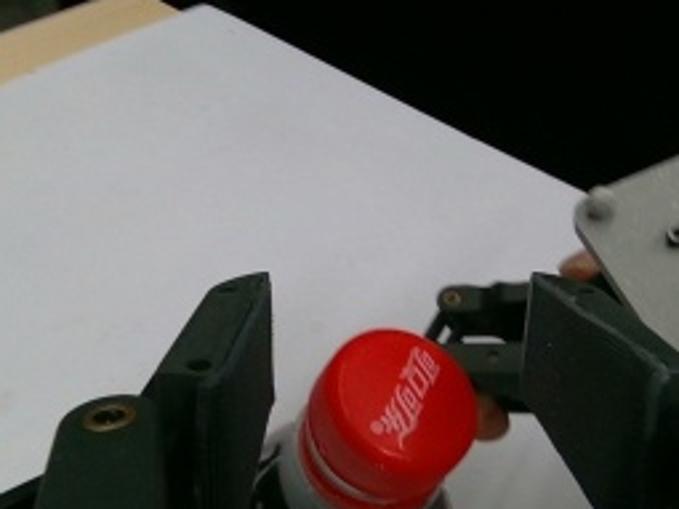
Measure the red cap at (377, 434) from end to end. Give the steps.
True size: about 4.4 cm
Opposite edges: (325, 508), (440, 348)
Apparent size = sqrt((440 - 325)^2 + (508 - 348)^2) = 197 px
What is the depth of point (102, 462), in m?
0.06
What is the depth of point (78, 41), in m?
0.50
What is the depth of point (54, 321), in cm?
31.7
